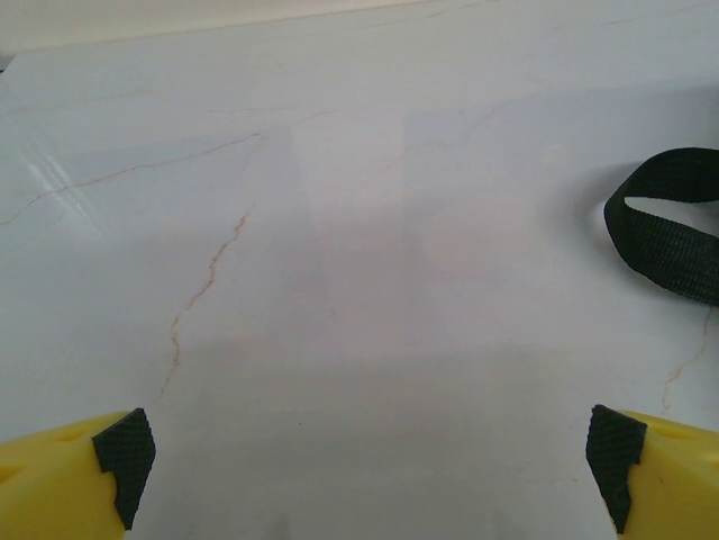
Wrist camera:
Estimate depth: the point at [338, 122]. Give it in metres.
0.262
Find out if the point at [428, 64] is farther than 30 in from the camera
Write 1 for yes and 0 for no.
0
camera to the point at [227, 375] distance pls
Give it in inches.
6.7
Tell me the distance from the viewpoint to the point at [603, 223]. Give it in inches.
7.8
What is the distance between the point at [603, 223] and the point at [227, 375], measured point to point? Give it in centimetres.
17.5
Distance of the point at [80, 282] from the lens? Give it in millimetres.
204
